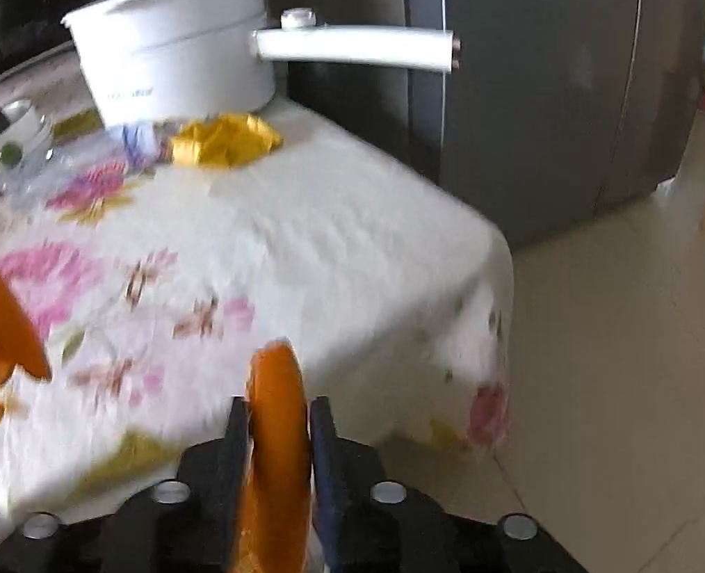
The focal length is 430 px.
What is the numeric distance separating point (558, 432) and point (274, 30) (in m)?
0.58

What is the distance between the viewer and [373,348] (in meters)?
0.25

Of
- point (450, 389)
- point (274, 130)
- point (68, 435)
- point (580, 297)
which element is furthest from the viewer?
point (580, 297)

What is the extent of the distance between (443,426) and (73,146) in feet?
1.47

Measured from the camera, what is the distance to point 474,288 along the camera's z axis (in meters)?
0.28

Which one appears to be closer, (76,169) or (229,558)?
(229,558)

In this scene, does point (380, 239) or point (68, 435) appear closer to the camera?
point (68, 435)

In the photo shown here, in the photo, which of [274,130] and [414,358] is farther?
[274,130]

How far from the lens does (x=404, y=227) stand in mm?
300

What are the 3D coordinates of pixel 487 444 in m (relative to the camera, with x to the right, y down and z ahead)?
(0.134, 0.148, 0.378)

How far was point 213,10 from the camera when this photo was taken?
0.33m

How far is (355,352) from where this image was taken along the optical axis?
0.24 meters

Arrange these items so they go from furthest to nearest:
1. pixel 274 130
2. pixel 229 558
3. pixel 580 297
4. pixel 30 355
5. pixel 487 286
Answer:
pixel 580 297 → pixel 274 130 → pixel 487 286 → pixel 30 355 → pixel 229 558

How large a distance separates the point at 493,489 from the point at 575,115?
0.52 metres

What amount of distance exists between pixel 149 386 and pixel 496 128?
47.5 centimetres

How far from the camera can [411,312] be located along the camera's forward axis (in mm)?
253

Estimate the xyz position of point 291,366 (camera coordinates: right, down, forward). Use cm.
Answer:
(-1.8, 2.4, 12.5)

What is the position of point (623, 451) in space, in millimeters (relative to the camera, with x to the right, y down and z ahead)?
(383, 214, 471)

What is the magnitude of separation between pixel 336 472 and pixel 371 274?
0.19 meters

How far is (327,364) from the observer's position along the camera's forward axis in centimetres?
23.0

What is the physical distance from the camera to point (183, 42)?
0.34 metres

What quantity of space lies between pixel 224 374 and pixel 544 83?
515 millimetres

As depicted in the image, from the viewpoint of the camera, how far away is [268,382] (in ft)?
0.39
